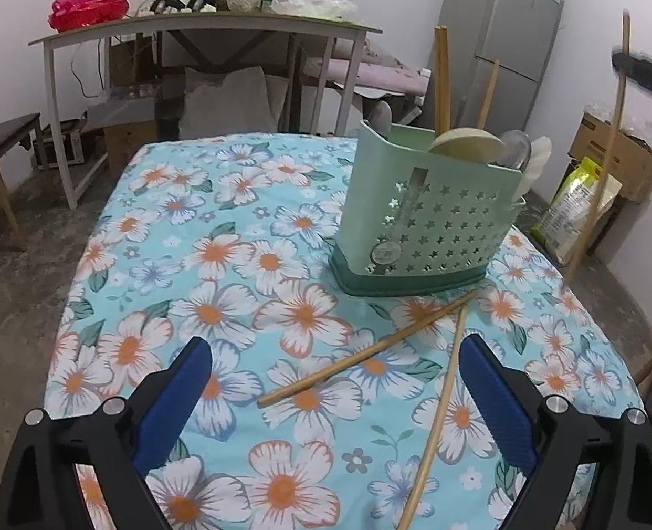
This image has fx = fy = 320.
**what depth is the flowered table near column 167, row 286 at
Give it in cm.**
24.7 centimeters

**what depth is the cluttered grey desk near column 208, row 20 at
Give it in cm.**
70.3 centimeters

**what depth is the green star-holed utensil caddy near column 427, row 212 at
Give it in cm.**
24.2 centimeters

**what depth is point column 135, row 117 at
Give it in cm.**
99.0 centimeters

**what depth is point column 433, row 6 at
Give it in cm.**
168.3 centimeters

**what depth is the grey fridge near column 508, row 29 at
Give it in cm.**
133.6 centimeters

